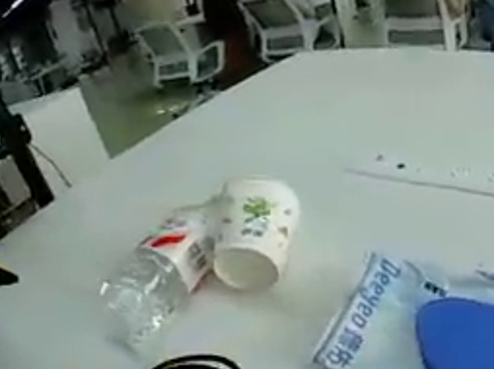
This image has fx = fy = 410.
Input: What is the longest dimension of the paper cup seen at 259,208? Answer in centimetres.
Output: approximately 9.5 cm
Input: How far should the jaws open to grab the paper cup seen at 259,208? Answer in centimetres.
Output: approximately 5.6 cm
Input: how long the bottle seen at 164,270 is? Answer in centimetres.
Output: approximately 12.0 cm
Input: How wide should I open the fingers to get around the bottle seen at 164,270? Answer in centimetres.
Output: approximately 6.0 cm
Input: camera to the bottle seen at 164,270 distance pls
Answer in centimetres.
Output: approximately 32.3 cm
